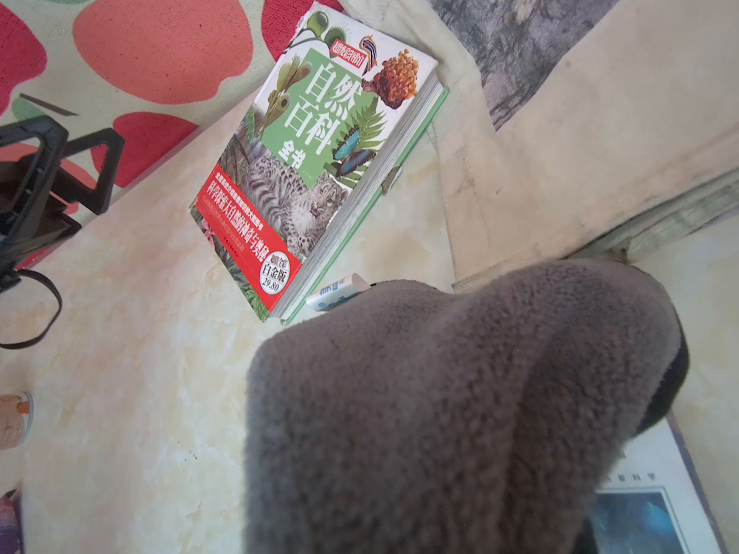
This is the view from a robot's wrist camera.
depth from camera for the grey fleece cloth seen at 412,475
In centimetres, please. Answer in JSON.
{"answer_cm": 4.8}
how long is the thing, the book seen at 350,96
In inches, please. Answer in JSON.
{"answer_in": 9.8}
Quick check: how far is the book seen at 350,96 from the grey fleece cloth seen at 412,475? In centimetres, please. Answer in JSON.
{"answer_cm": 29.0}
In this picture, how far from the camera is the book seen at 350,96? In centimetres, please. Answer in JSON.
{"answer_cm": 27.6}
